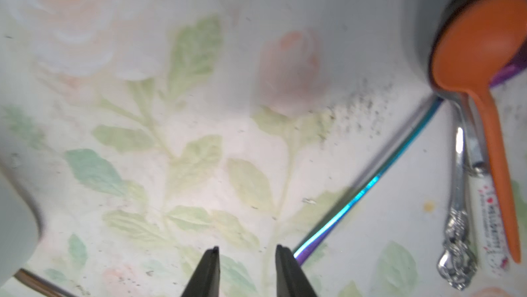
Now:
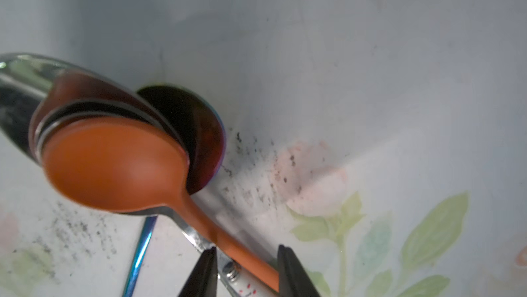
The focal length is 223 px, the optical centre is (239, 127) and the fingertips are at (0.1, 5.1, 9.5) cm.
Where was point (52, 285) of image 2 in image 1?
[317, 149]
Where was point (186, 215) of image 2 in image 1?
[480, 106]
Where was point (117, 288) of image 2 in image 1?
[360, 168]
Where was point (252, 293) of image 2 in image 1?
[493, 193]
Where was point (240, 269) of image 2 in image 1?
[489, 169]
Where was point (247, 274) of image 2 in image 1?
[491, 176]
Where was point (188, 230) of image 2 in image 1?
[462, 123]
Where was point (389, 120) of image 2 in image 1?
out of view
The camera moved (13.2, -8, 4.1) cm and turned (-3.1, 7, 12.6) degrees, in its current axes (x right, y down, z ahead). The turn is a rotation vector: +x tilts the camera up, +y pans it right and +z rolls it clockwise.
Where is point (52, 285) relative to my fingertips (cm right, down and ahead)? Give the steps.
Same point in image 1: (317, 149)
Lens distortion: small
Without the rotation = (317, 149) rotated by (3.1, -7, -12.6) degrees = (289, 122)
Disparity in x = 289 - 52 = 237 px
Pixels from centre = 289 - 239 = 50 px
Depth = (focal length * move right - pixels from centre * move ahead) / disparity = (223 * 13.2 - 50 * 4.1) / 237 = (2943.6 - 205) / 237 = 2738.6 / 237 = 11.6 cm
Right of the camera ≈ -9.8 cm
Down from the camera ≈ 7.7 cm
From the fingertips = (right, down, depth) - fingertips = (-9.8, 7.7, 11.6) - (0.1, 5.1, 9.5) = (-9.9, 2.6, 2.1) cm
Would the fingertips close on that exact spot? no
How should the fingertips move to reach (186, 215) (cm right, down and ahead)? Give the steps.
Same point in image 1: (480, 106)
Lens distortion: small
Without the rotation = (480, 106) rotated by (3.1, -7, -12.6) degrees = (420, 52)
Disparity in x = 420 - 186 = 234 px
Pixels from centre = 420 - 239 = 181 px
Depth = (focal length * move right - pixels from centre * move ahead) / disparity = (223 * 13.2 - 181 * 4.1) / 234 = (2943.6 - 742.1) / 234 = 2201.5 / 234 = 9.4 cm
Right of the camera ≈ -2.2 cm
Down from the camera ≈ 3.5 cm
From the fingertips = (right, down, depth) - fingertips = (-2.2, 3.5, 9.4) - (0.1, 5.1, 9.5) = (-2.3, -1.6, -0.1) cm
Would the fingertips close on that exact spot? maybe
